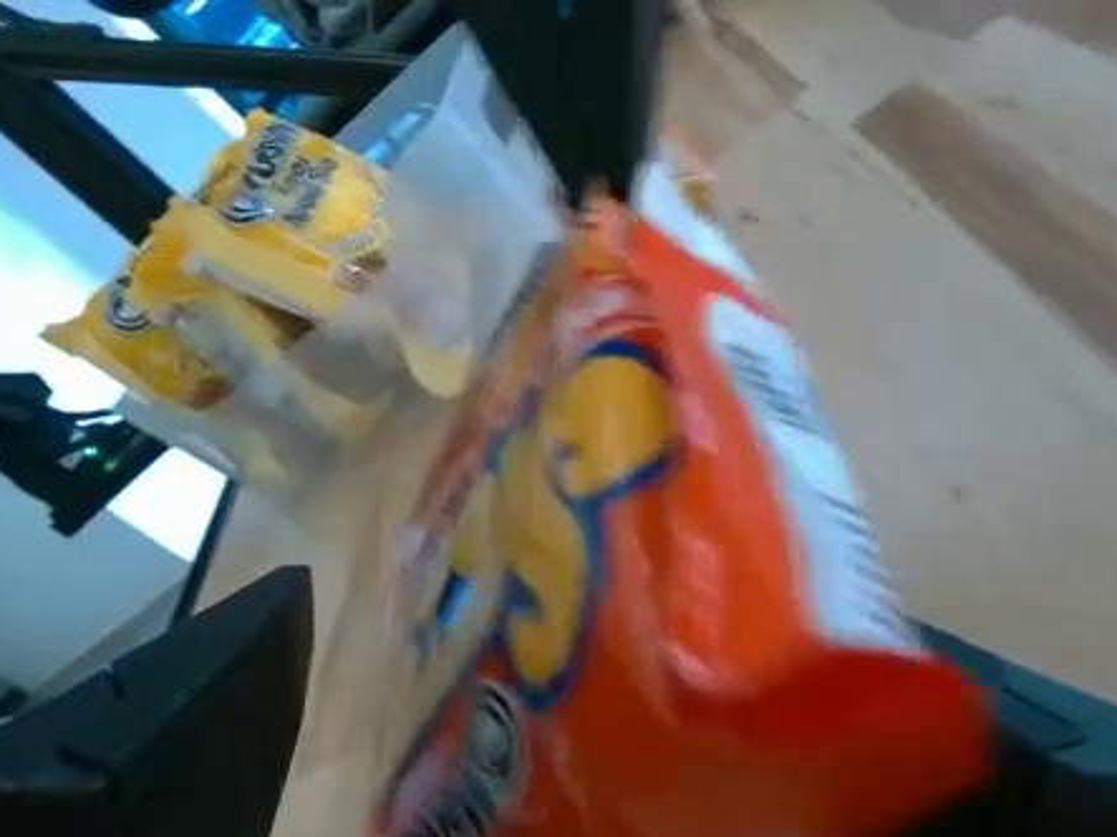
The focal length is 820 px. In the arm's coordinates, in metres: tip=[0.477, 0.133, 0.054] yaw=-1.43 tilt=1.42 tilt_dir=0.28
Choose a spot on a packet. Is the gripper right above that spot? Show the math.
Packet: pixel (679, 709)
Going straight down, the gripper lands at: (769, 804)
Offset right in the image ≈ 0.023 m (measured in the arm's xy plane; from this camera angle, the point appears left of the landing spot)
Offset up in the image ≈ -0.041 m (measured in the arm's xy plane; from this camera angle, the point appears above the landing spot)
Image right, in the arm's axes = (cos(yaw), sin(yaw)) = (cos(-1.43), sin(-1.43)) = (0.140, -0.990)
Image up, in the arm's axes = (-sin(yaw), cos(yaw)) = (0.990, 0.140)
Move = offset right * image right + offset up * image up = 0.023 * (0.140, -0.990) + (-0.041) * (0.990, 0.140) = (-0.037, -0.029) m
Target = tip + move = (0.477, 0.133) + (-0.037, -0.029) = (0.440, 0.104) m
Length of the move = sqrt((-0.037)^2 + (-0.029)^2) = 0.047 m
Lined up (within 0.02 m)? 0.047 >= 0.02, so no
